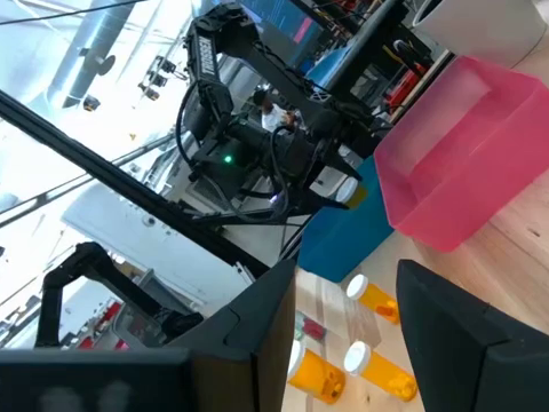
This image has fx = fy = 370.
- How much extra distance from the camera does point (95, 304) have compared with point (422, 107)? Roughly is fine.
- 3125 mm
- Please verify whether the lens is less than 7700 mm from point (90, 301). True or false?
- True
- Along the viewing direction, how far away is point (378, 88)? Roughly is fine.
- 2582 mm
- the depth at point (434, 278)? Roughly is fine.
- 85 mm
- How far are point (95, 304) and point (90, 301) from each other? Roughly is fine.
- 53 mm
